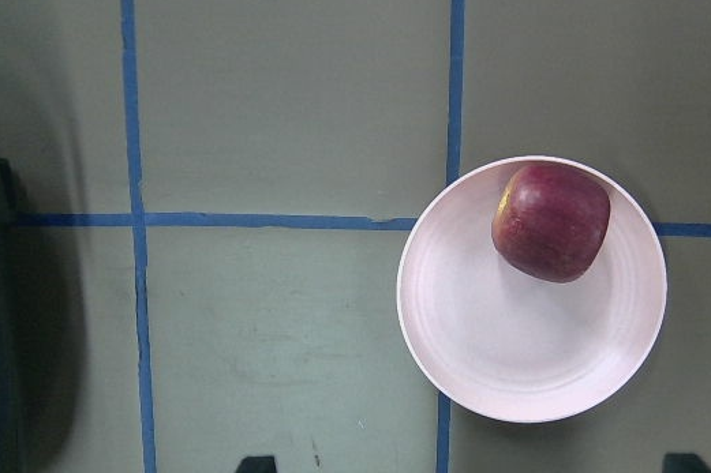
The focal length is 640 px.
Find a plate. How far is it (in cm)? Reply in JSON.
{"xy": [521, 348], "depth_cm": 49.5}
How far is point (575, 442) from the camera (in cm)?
51.7
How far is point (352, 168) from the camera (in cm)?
48.1
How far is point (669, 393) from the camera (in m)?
0.51
